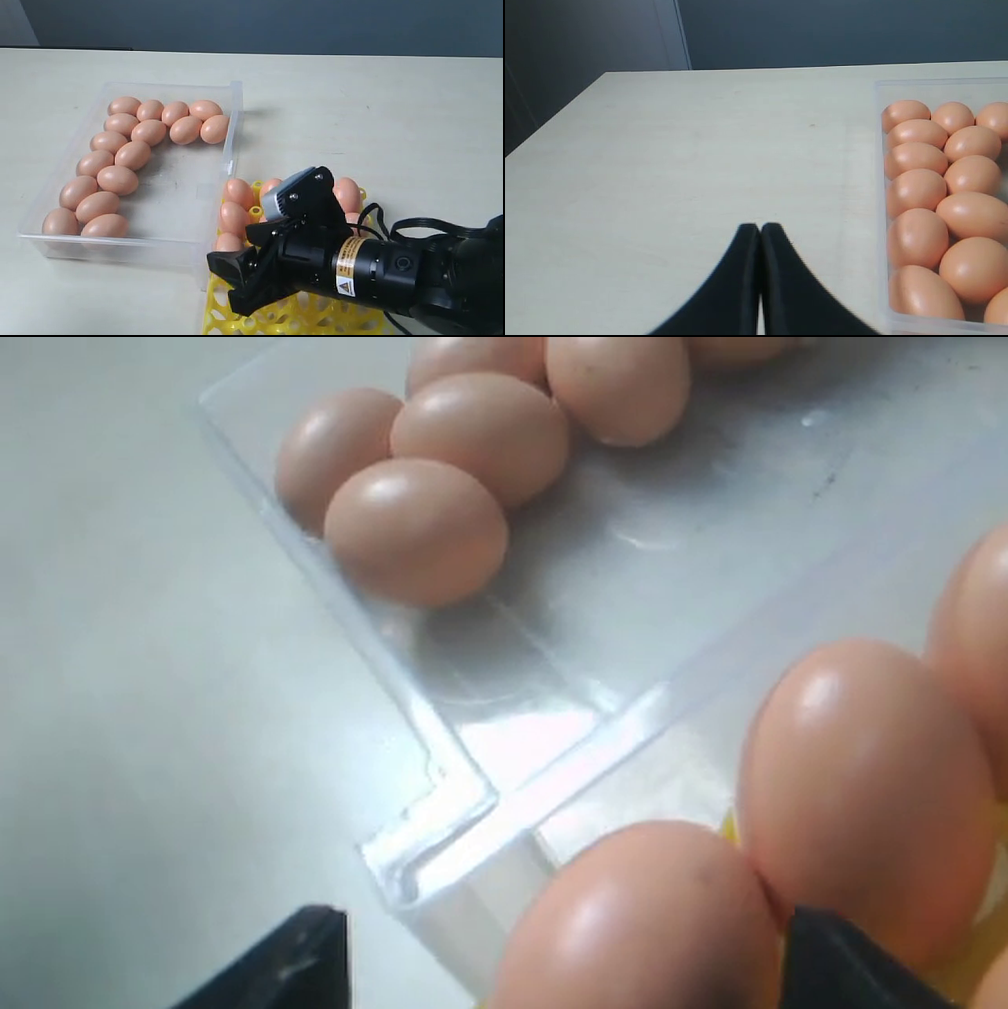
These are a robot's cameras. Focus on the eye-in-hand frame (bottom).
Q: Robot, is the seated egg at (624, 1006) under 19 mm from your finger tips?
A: yes
